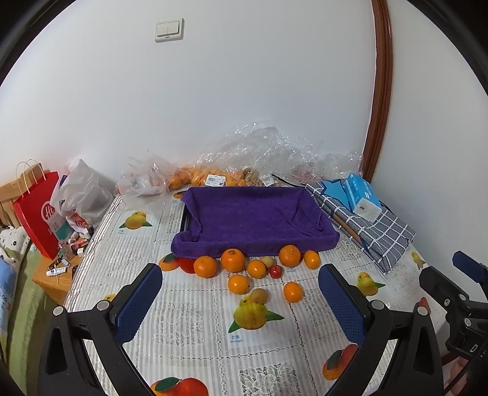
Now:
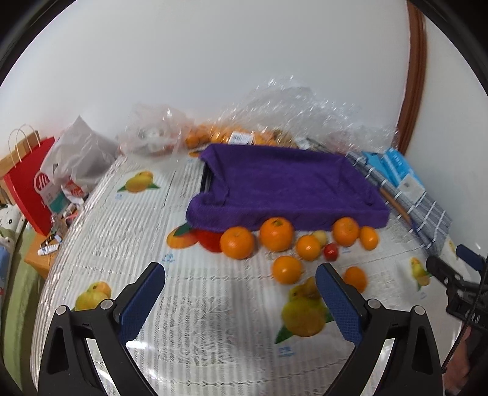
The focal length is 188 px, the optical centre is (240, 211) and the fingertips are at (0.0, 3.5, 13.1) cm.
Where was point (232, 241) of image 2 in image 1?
[200, 265]
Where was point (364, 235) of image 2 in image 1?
[307, 257]
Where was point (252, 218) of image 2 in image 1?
[216, 249]
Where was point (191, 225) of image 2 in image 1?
[174, 255]
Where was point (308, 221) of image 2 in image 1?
[257, 249]
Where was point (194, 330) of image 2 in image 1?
[176, 323]
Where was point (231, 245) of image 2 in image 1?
[200, 268]
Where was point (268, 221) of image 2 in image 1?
[226, 251]
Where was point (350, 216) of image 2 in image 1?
[292, 244]
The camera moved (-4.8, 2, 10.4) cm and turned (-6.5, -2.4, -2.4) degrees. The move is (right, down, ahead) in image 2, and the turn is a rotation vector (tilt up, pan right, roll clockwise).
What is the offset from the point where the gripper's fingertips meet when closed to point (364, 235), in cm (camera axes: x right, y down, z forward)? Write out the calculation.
Match in image 1: (307, 257)
Lens distortion: too large to triangulate
Depth ~ 23.8 cm
Right of the camera ~ 18.8 cm
Down from the camera ~ 3.6 cm
From the fingertips = (right, down, depth) - fingertips = (18.8, 3.6, 23.8) - (0.0, 3.5, 13.1) = (18.8, 0.1, 10.7) cm
Between the fingers? no
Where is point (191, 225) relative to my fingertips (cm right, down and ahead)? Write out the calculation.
Match in image 1: (174, 255)
Lens distortion: small
Corrected for the turn = (174, 255) rotated by (6.5, 2.4, 2.4) degrees = (183, 230)
Disparity in x = 183 - 191 = -8 px, too small to triangulate
Depth ~ 24.3 cm
Right of the camera ~ -6.6 cm
Down from the camera ~ 1.9 cm
From the fingertips = (right, down, depth) - fingertips = (-6.6, 1.9, 24.3) - (0.0, 3.5, 13.1) = (-6.6, -1.6, 11.2) cm
Between the fingers? no
